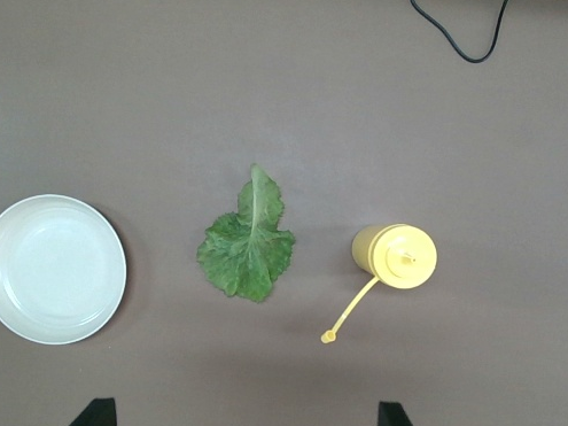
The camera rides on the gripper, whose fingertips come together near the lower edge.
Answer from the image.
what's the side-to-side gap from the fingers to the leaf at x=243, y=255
left by 1.3 in
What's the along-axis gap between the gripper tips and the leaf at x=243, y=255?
about 16.5 in
